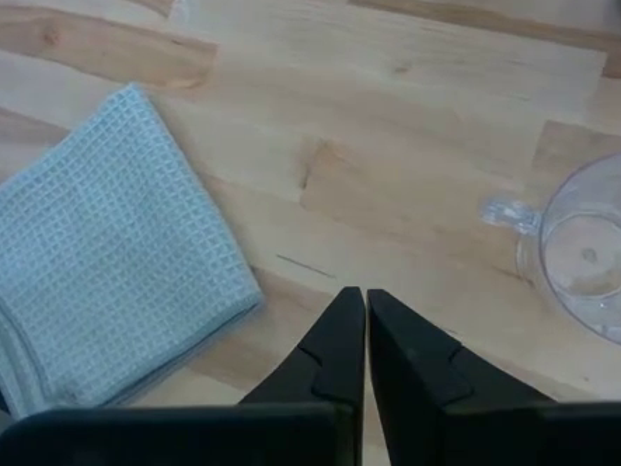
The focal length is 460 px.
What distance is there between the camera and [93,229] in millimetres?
311

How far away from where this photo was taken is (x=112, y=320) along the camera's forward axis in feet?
0.992

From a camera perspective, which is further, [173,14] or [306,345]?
[173,14]

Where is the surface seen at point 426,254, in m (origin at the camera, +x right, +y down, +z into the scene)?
(0.066, 0.012, 0.258)

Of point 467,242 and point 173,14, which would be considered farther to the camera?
point 173,14

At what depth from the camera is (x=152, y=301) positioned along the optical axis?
11.62 inches

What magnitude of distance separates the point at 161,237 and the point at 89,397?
11.6 centimetres

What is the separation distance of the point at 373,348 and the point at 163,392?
0.246 metres

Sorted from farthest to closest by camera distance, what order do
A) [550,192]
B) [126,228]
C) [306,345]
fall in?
[126,228]
[550,192]
[306,345]

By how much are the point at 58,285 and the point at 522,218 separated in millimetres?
298

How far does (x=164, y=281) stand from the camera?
28.9cm

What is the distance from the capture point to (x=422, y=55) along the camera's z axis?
0.883ft

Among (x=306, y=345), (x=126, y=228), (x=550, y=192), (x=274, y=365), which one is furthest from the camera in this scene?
(x=126, y=228)

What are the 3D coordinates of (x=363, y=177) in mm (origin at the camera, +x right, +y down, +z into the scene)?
(32, -33, 273)

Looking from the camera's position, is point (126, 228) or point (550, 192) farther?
point (126, 228)

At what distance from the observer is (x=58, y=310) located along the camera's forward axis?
0.315m

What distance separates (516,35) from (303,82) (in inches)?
5.08

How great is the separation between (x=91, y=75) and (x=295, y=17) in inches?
6.33

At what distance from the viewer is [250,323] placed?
0.286 metres

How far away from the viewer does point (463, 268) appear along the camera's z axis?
25.1 cm

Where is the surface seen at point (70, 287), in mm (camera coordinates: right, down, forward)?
(-161, 36, 313)

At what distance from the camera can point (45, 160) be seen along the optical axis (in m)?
0.326

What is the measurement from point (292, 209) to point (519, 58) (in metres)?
0.159
